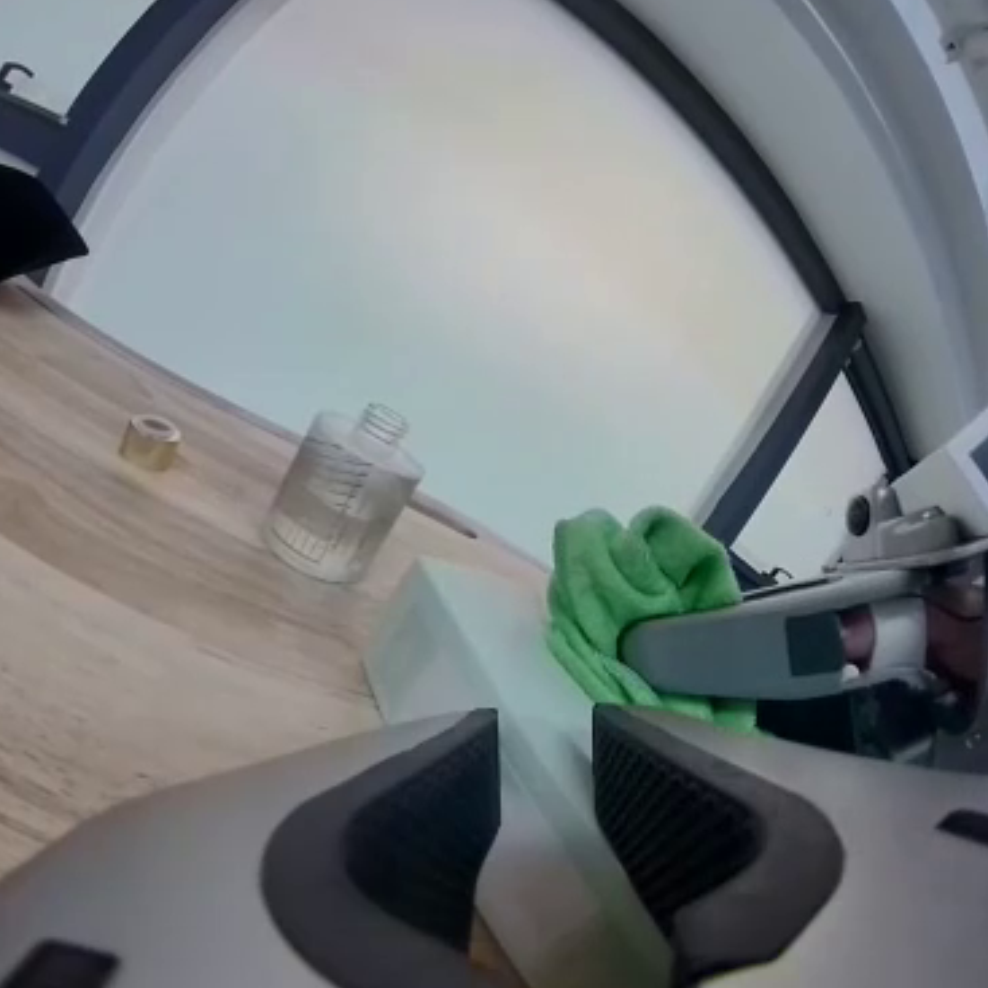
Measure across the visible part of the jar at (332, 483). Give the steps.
True span ≈ 5.9 cm
Edge pixels: (292, 463), (396, 515)
Span in pixels = √((396 - 292)² + (515 - 463)²) = 116 px
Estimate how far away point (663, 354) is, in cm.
88.2
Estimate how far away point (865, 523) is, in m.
0.148
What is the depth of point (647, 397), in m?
0.909
